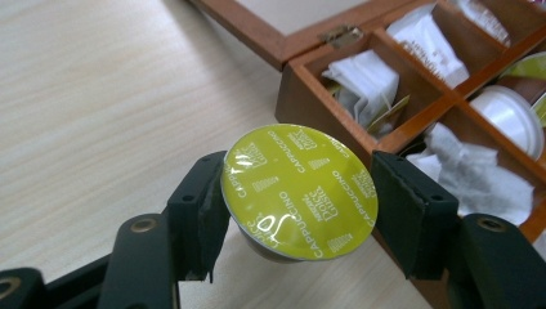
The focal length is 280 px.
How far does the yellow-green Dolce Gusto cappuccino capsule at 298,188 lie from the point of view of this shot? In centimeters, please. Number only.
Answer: 8.9
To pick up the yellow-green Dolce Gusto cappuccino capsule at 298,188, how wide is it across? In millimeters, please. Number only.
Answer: 49
